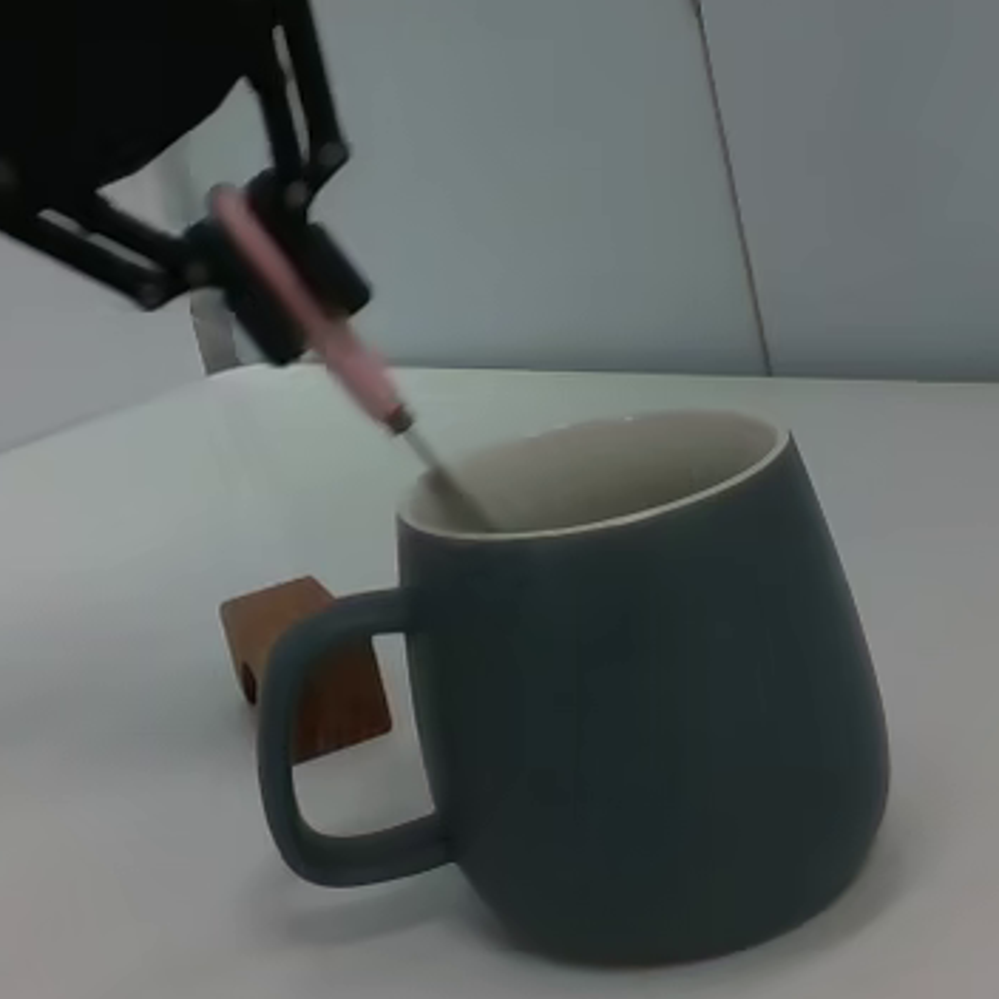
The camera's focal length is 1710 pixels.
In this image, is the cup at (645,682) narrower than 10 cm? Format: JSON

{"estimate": false}

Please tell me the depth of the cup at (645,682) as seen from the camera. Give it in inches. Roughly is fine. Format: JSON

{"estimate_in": 12}

